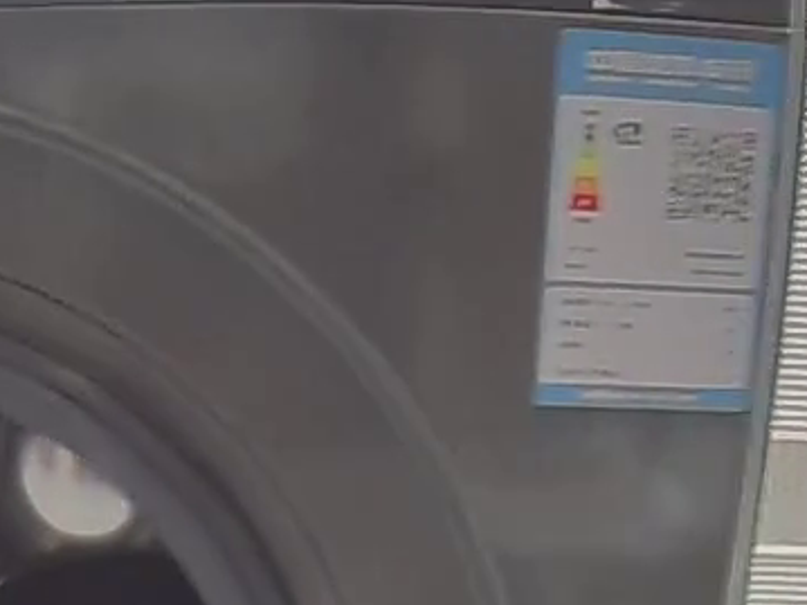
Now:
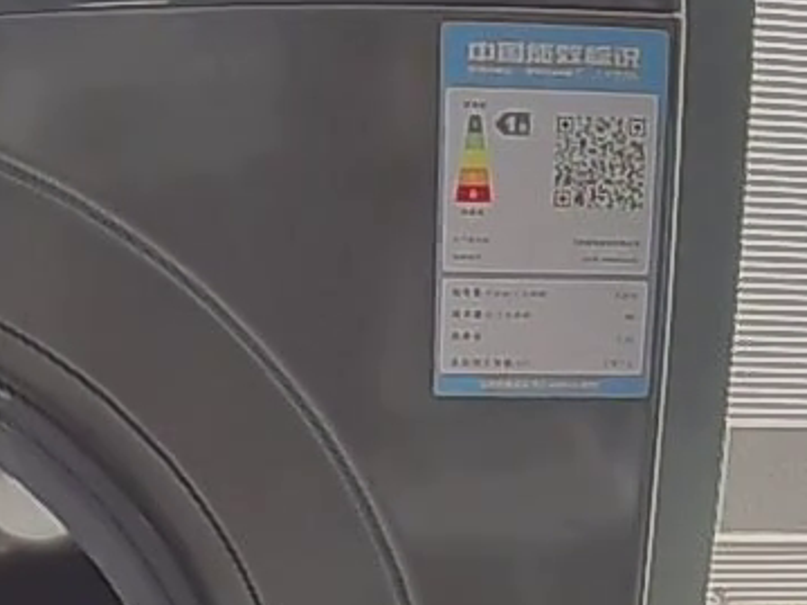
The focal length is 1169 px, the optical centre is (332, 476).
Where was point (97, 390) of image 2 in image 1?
[190, 389]
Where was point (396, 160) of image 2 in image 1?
[500, 166]
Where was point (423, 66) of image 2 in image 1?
[539, 72]
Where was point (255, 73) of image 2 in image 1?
[367, 73]
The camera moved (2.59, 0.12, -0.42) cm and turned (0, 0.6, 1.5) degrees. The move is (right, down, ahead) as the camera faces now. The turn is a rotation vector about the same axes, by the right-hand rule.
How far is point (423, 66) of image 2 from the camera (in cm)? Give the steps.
In image 1: (539, 72)
Lens distortion: too large to triangulate
Depth ~ 32.1 cm
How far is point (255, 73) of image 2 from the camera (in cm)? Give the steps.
In image 1: (367, 73)
Lens distortion: too large to triangulate
Depth ~ 32.3 cm
